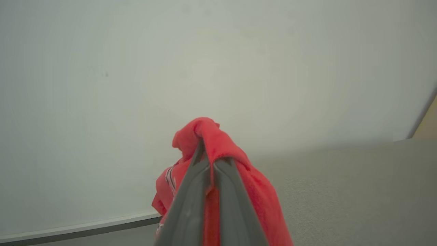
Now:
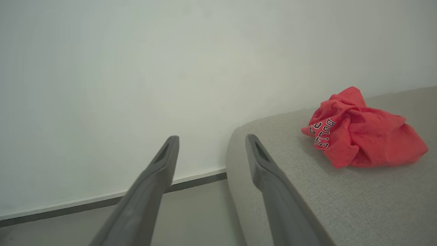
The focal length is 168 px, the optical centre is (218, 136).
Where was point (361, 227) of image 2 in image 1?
out of view
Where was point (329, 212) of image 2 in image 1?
out of view
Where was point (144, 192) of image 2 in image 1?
on the gripper
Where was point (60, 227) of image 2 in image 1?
out of view
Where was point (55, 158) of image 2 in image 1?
out of view
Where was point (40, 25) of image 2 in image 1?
out of view
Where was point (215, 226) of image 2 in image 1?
out of view
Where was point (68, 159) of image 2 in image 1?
out of view
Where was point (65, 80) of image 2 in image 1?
out of view
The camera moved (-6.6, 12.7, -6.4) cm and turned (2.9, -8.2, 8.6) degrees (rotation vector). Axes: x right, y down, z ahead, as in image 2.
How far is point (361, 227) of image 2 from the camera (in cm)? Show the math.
In image 1: out of view, so can't triangulate
Estimated depth ≈ 20.9 cm
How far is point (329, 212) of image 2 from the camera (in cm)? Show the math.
In image 1: out of view, so can't triangulate
Estimated depth ≈ 23.9 cm
